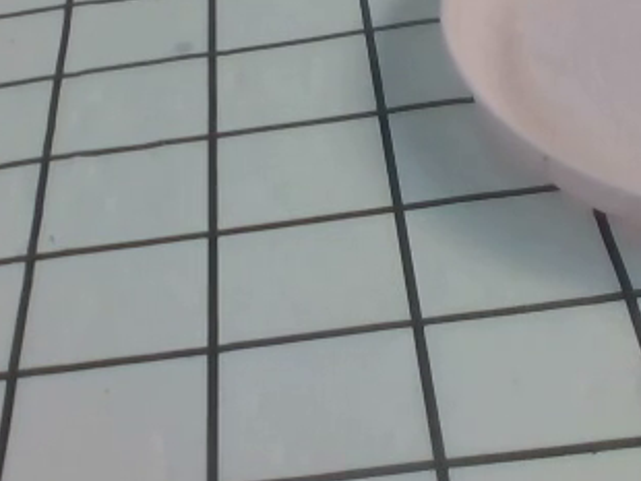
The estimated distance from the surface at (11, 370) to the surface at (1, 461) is 2.6 centimetres.
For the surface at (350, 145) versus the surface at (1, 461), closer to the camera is the surface at (1, 461).
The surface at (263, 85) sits 35.4 centimetres from the camera.
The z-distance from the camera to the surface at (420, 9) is 37.0 centimetres.
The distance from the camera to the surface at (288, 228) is 31.2 centimetres.
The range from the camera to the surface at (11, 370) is 29.0 centimetres.
